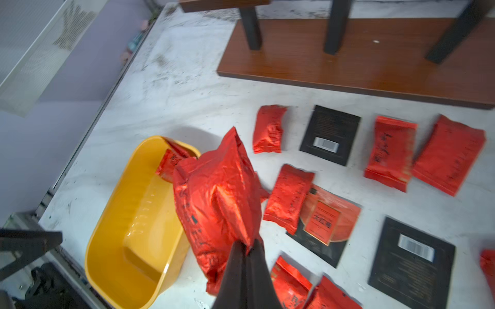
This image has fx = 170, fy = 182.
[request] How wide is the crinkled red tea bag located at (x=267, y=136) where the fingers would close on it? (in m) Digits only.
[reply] 0.052
